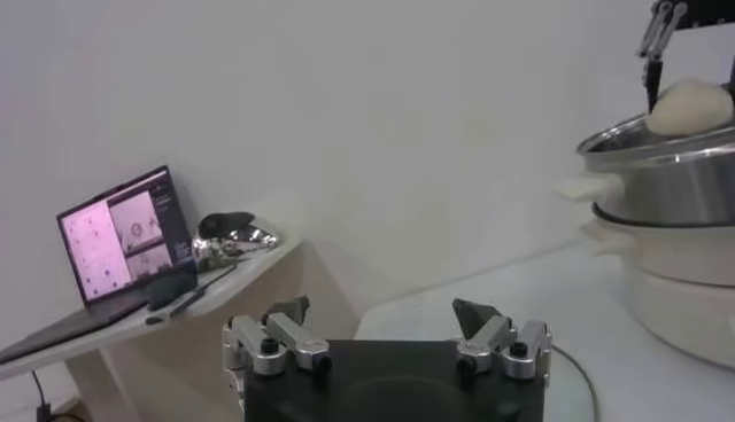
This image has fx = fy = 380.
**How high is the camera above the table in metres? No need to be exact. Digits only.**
0.30

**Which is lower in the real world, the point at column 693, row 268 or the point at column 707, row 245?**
point at column 693, row 268

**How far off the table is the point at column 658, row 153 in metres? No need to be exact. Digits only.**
0.22

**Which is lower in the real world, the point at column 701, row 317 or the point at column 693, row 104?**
point at column 701, row 317

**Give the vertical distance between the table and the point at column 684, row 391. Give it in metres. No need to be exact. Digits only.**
0.00

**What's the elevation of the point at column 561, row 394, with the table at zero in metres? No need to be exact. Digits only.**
0.00

